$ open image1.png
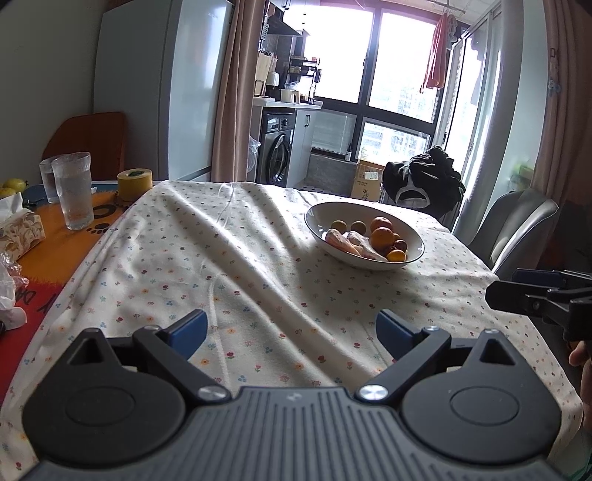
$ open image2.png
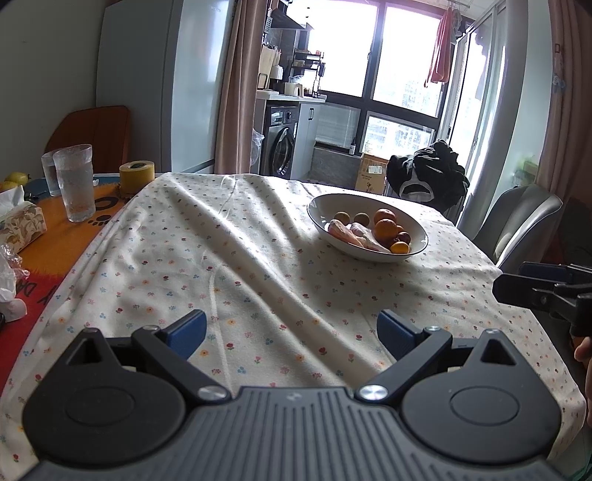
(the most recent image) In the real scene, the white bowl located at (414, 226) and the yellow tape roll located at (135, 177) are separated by 0.554 m, point to point.
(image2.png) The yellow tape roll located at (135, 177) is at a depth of 0.491 m.
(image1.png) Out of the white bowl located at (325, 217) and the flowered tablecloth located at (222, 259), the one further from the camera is the white bowl.
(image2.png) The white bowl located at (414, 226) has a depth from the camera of 0.460 m.
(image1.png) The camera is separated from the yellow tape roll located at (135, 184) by 0.493 m.
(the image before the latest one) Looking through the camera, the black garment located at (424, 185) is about 1.250 m away.
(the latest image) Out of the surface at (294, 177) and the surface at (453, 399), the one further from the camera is the surface at (294, 177).
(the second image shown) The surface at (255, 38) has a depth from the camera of 1.078 m.
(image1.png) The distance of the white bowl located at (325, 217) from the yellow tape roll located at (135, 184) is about 0.392 m.
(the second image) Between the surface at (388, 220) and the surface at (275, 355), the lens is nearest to the surface at (275, 355).
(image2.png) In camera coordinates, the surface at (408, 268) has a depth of 0.400 m.
